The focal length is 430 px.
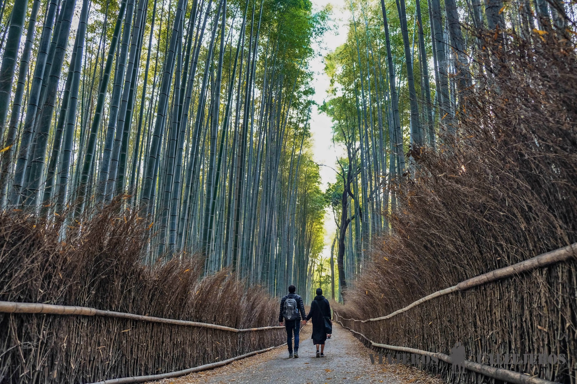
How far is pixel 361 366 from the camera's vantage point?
15.5 feet

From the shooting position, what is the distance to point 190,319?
4.60 m

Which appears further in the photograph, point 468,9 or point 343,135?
point 343,135

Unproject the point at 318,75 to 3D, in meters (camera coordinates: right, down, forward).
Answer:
(0.91, -3.52, 12.90)

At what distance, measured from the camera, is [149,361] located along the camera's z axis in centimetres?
362

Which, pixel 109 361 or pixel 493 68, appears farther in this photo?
pixel 109 361

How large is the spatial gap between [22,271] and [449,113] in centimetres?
254

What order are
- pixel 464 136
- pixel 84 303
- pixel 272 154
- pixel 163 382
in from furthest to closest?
pixel 272 154 → pixel 163 382 → pixel 84 303 → pixel 464 136

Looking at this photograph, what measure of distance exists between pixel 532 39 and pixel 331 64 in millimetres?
12664

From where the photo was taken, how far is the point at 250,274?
10.1 meters

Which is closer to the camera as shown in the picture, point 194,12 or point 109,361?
point 109,361

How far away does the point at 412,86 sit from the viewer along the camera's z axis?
512 cm

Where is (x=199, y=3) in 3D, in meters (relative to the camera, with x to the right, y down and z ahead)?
(-1.40, -2.98, 6.76)

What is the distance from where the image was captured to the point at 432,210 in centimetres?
298

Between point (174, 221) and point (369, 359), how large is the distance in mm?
3078

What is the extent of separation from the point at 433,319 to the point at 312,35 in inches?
384

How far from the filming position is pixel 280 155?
43.9 ft

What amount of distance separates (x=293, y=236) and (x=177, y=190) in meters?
12.7

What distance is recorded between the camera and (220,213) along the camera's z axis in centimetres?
1002

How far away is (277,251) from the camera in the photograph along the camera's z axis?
16.1 m

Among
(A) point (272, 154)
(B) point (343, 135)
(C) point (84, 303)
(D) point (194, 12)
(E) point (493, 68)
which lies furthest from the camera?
(B) point (343, 135)

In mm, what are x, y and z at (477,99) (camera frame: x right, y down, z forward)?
(988, -482, 2232)

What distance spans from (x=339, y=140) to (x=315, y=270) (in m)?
18.8
